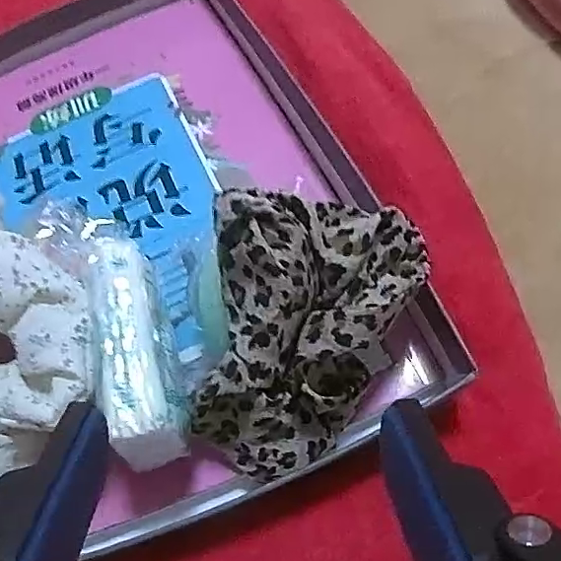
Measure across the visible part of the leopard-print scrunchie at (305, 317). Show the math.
Physical size ~ 10.0 cm
Opposite edges: (291, 473), (327, 201)
Size in the image = sqrt((327 - 291)**2 + (473 - 201)**2) = 274 px
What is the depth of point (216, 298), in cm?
21.8
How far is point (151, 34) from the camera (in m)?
0.356
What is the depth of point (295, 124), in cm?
29.9
